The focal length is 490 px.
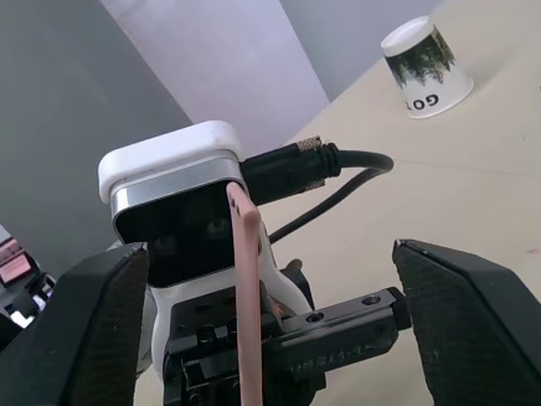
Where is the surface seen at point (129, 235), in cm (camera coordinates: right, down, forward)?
(-4.4, 1.0, 14.9)

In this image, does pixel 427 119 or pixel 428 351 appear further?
pixel 427 119

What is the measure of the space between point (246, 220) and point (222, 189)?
36mm

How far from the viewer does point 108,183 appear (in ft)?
0.48

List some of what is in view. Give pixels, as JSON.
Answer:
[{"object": "band", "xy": [248, 320]}]

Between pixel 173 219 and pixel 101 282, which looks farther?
pixel 173 219

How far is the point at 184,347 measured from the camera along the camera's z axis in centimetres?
15.1

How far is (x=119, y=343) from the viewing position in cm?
7.7

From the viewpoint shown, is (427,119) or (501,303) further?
(427,119)

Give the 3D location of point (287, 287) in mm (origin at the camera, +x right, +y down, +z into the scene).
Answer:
(7, 35, 202)

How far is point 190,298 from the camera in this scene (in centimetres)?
17.6

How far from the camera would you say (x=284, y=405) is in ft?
0.46

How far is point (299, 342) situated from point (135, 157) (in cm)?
7.6

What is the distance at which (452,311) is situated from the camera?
0.269 ft

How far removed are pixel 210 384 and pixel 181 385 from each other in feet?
0.04

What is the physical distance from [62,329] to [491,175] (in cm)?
41.6

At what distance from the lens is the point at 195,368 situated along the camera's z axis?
14.5 cm

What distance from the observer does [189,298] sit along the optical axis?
0.577 feet
